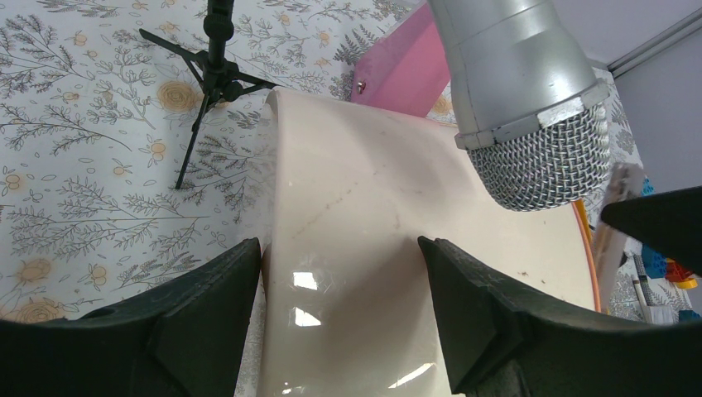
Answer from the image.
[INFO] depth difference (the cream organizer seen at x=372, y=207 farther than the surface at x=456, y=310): 3.5 centimetres.
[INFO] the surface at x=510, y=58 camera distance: 10.8 centimetres.
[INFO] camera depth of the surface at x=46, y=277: 29.5 centimetres.
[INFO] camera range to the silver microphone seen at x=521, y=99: 10.7 centimetres.
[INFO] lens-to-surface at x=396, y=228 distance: 14.7 centimetres.
